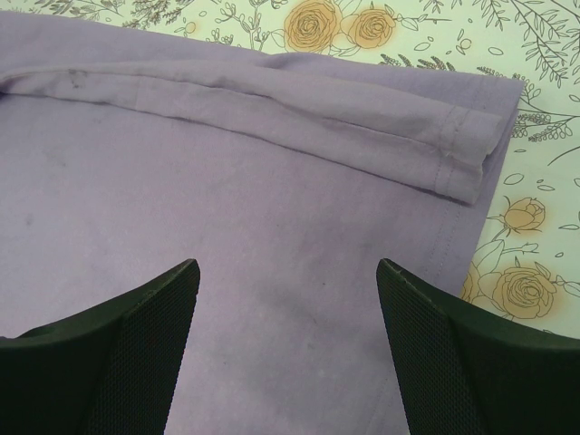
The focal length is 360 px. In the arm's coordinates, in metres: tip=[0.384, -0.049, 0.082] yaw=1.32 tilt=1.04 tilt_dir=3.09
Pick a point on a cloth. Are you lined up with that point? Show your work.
Cloth: pixel (115, 194)
Going straight down, the gripper lands at: (324, 268)
Error right in the picture ≈ -0.162 m
Error up in the picture ≈ 0.056 m
Picture right, in the arm's axes = (cos(yaw), sin(yaw)) = (cos(1.32), sin(1.32)) = (0.248, 0.969)
Picture up, in the arm's axes = (-sin(yaw), cos(yaw)) = (-0.969, 0.248)
Move = error right * picture right + error up * picture up = -0.162 * (0.248, 0.969) + 0.056 * (-0.969, 0.248) = (-0.094, -0.143) m
Target = tip + move = (0.384, -0.049) + (-0.094, -0.143) = (0.290, -0.192) m
Distance to move = sqrt((-0.094)^2 + (-0.143)^2) = 0.171 m
Lined up (within 0.02 m)? 0.171 >= 0.02, so no
